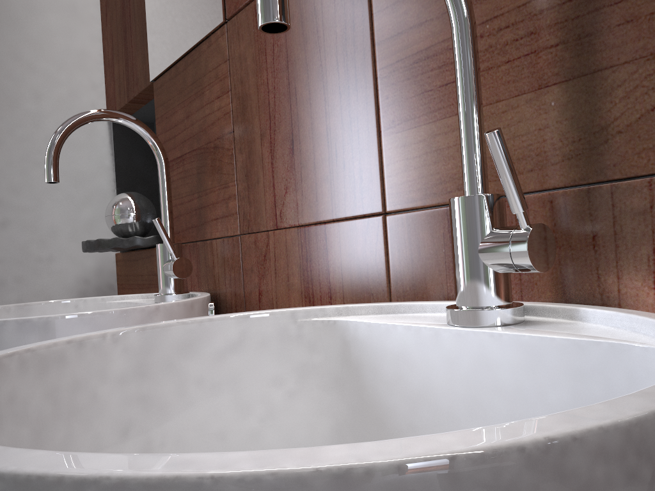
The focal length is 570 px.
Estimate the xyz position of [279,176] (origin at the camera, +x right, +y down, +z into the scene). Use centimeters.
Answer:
(-6, -9, 74)

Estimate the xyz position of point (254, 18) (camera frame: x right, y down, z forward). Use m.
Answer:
(-0.10, -0.31, 0.78)

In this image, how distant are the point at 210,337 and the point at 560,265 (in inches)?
11.7

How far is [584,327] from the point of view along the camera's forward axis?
370 millimetres

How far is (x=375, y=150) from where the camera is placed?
1.94 feet

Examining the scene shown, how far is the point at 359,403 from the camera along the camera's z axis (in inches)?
19.7

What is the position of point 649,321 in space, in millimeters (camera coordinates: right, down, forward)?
(180, 42, 318)

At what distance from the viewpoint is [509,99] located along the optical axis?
1.50ft

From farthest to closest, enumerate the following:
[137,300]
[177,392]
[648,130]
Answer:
[137,300]
[177,392]
[648,130]

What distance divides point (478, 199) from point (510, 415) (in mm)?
150

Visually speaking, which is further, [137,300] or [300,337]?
[137,300]

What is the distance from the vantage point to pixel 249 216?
0.81 m

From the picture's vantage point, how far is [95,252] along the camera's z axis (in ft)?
4.00

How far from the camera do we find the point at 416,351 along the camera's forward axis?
1.45 ft

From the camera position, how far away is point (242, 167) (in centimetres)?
82

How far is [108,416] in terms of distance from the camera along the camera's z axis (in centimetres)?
43

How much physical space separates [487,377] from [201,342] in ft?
0.80

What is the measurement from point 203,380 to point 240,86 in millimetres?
474

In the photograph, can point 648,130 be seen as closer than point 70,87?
Yes

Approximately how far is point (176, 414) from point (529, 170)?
0.35 meters

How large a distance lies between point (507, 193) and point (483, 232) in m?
0.04

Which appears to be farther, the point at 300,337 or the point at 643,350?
the point at 300,337

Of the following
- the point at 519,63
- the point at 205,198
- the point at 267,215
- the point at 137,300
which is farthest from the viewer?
the point at 137,300
